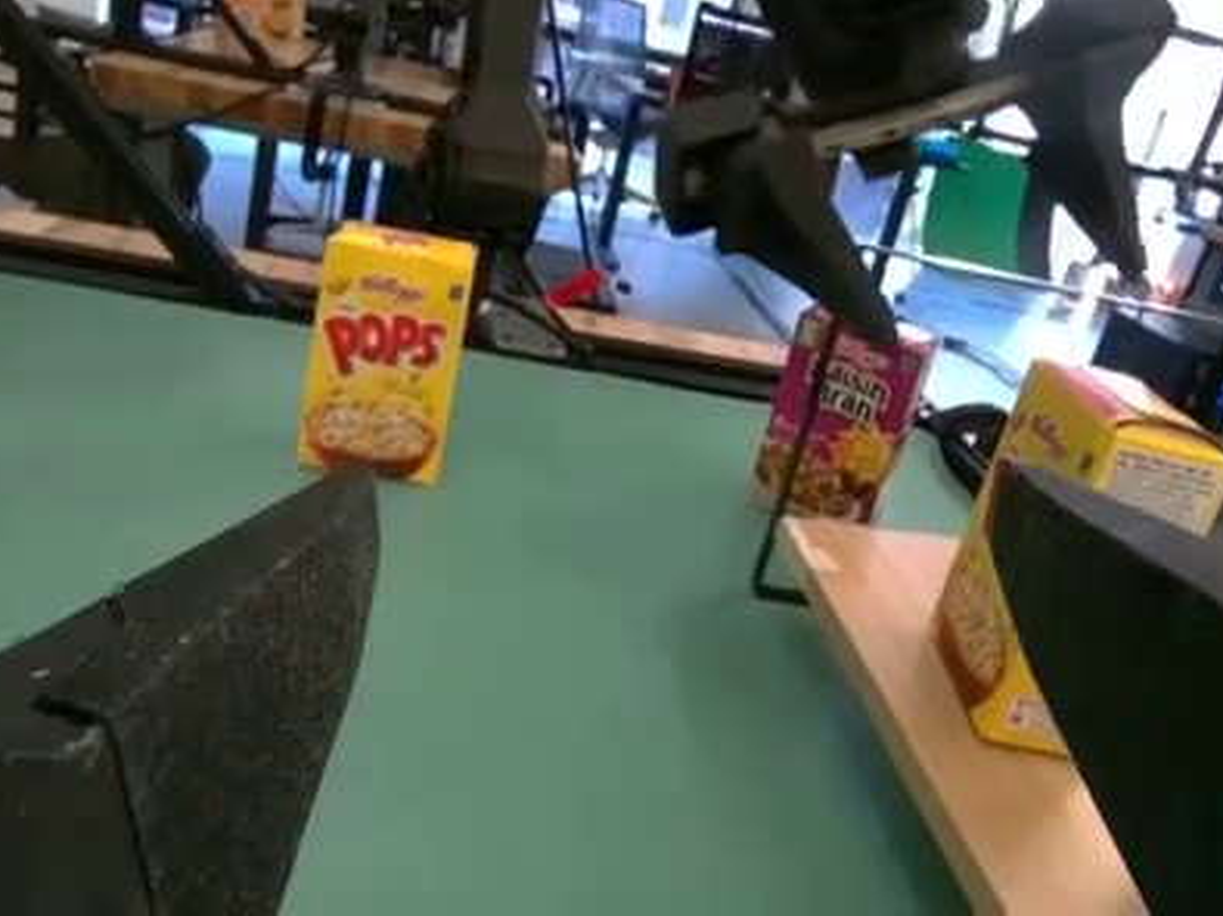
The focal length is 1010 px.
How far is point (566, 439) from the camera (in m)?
0.687
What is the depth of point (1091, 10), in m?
0.339
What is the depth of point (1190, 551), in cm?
8.3
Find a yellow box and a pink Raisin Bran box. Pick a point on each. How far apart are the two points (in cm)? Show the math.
Yellow box: at (395, 281), depth ≈ 53.2 cm
Pink Raisin Bran box: at (880, 374), depth ≈ 58.4 cm
Offset across the image ≈ 27.4 cm
Depth offset = 58.4 - 53.2 = 5.2 cm
Straight-line distance = √(offset across the image² + depth offset²) = √(27.4² + 5.2²) = 27.9 cm
